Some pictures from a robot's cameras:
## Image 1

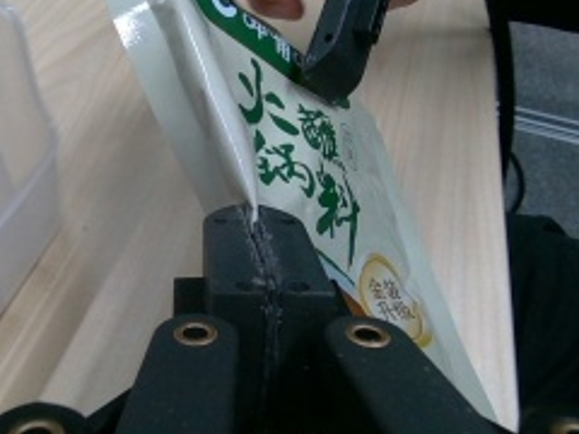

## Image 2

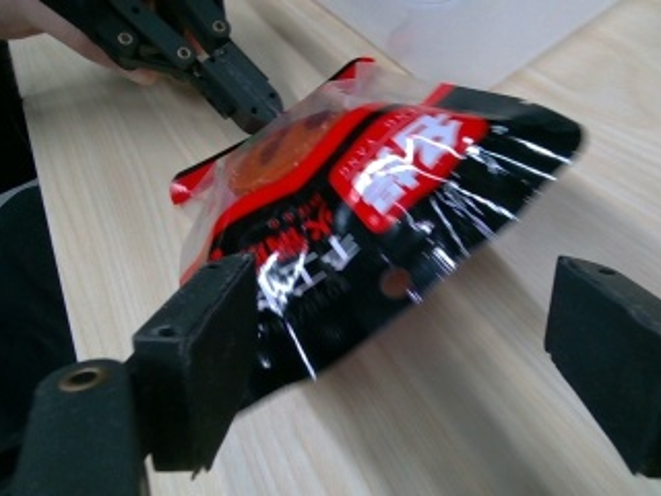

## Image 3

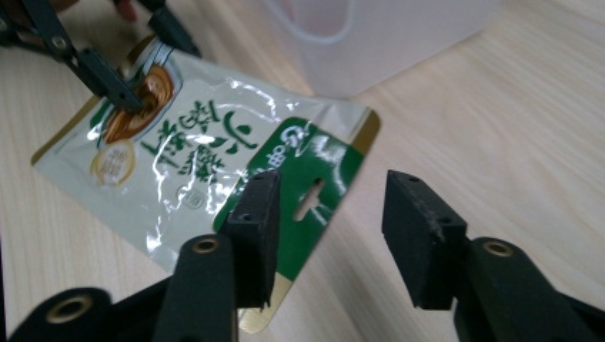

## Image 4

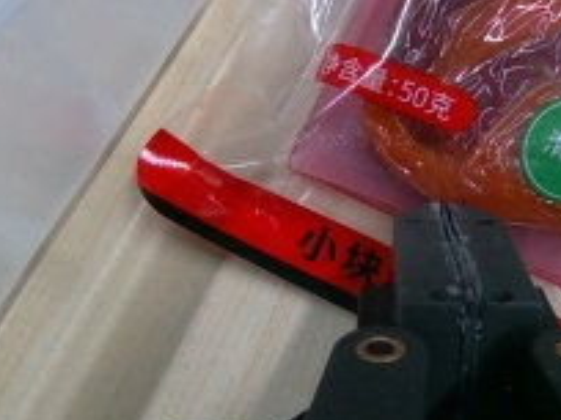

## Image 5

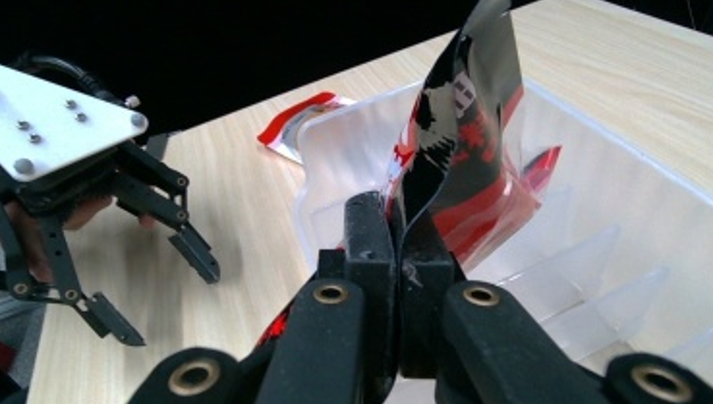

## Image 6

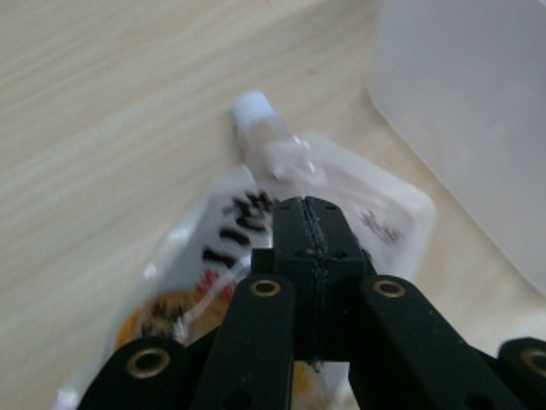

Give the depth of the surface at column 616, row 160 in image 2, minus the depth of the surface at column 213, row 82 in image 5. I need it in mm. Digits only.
-708
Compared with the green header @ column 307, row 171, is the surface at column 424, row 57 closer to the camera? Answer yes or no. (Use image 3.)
No
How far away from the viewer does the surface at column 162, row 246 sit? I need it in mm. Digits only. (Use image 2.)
210
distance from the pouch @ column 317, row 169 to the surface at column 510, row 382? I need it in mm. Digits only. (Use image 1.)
118
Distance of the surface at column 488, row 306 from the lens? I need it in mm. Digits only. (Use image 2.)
143
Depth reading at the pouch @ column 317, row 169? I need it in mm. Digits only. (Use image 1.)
157
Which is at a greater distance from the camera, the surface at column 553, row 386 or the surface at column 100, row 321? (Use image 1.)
surface at column 553, row 386
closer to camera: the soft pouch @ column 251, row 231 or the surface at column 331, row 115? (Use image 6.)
soft pouch @ column 251, row 231
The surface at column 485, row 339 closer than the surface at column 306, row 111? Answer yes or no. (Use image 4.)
Yes
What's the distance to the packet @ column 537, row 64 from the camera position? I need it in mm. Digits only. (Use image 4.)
105
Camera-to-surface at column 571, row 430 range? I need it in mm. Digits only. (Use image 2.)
118
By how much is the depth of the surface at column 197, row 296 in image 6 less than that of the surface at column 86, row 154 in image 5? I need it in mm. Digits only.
59
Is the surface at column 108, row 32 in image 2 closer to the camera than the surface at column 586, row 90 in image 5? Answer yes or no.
Yes
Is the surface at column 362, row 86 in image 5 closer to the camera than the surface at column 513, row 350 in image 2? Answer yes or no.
No
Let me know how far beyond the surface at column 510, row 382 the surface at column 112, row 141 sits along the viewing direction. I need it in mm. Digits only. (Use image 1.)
48
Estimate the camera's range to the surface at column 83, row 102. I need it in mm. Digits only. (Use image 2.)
310
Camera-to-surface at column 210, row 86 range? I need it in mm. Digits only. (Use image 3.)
183
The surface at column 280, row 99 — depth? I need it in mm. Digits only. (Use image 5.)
445
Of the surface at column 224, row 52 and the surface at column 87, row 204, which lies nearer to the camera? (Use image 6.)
surface at column 87, row 204
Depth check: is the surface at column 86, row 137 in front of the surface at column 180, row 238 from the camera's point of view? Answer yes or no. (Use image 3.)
No
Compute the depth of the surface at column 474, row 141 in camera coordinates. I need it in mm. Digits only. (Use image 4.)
98
